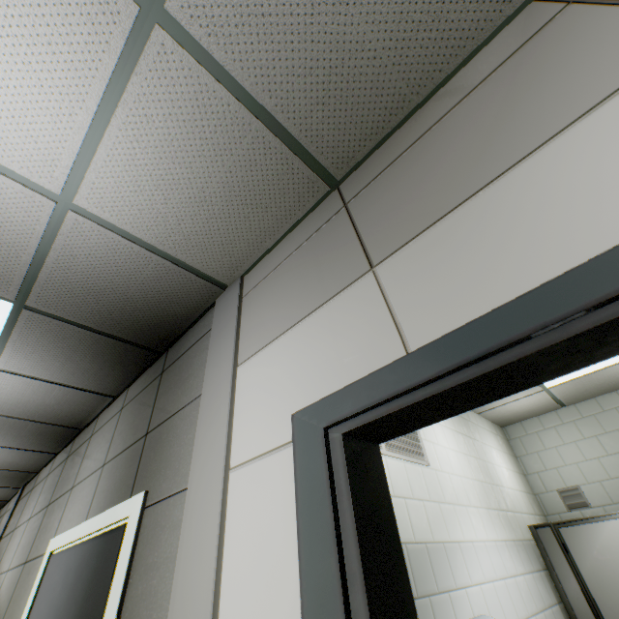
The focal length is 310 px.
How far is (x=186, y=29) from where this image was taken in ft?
3.75

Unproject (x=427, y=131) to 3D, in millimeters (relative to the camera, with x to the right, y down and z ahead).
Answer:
(498, -756, 1311)

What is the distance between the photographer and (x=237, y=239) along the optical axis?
1.85m

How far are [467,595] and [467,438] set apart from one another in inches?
69.7

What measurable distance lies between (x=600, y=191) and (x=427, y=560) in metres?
2.26

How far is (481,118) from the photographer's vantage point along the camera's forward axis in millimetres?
1111

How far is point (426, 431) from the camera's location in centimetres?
293

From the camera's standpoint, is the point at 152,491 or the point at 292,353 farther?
the point at 152,491

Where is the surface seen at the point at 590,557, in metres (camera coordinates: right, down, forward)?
(2.68, 2.36, 2.95)

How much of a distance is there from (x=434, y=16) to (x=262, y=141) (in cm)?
82

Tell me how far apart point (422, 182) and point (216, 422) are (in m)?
1.39

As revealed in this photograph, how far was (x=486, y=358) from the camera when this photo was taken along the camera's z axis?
2.47ft

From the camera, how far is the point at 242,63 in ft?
4.03

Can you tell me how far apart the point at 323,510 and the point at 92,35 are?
5.89 feet

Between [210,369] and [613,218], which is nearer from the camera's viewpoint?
[613,218]

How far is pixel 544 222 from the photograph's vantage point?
793mm

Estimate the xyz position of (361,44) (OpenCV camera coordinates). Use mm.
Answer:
(204, -1042, 1219)

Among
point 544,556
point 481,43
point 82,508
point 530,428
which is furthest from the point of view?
point 530,428

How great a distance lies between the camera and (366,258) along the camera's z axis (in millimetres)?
1245

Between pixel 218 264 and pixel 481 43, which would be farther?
pixel 218 264

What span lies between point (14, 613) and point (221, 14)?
14.9 feet

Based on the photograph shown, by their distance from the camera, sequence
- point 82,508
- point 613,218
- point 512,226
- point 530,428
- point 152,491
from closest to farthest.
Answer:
point 613,218, point 512,226, point 152,491, point 82,508, point 530,428

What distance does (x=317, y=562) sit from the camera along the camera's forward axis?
82cm
